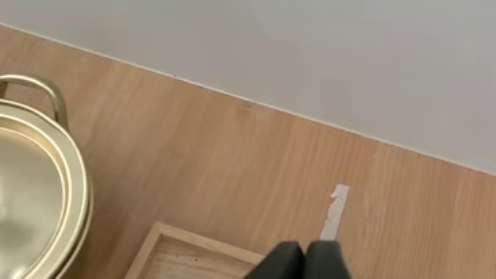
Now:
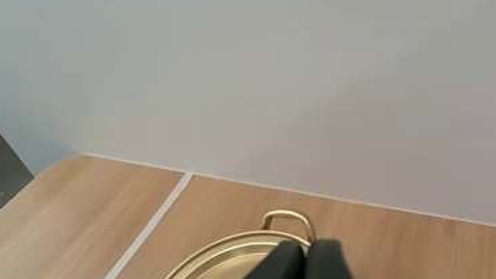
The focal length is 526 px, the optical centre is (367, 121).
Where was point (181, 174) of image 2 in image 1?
out of view
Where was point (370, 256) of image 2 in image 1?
[146, 133]
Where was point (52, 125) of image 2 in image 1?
out of view
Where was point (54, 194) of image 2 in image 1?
out of view
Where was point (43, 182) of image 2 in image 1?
out of view
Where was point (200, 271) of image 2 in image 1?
out of view
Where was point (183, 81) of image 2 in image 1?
out of view
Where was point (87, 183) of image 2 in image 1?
out of view
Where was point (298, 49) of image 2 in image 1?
out of view
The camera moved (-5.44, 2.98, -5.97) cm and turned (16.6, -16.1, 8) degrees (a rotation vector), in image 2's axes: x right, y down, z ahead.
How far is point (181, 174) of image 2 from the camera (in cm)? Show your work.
Same point in image 1: out of view, so can't triangulate
Depth by eye ~ 67.1 cm
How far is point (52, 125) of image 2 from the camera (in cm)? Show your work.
Same point in image 1: out of view, so can't triangulate
Depth by eye ~ 70.6 cm
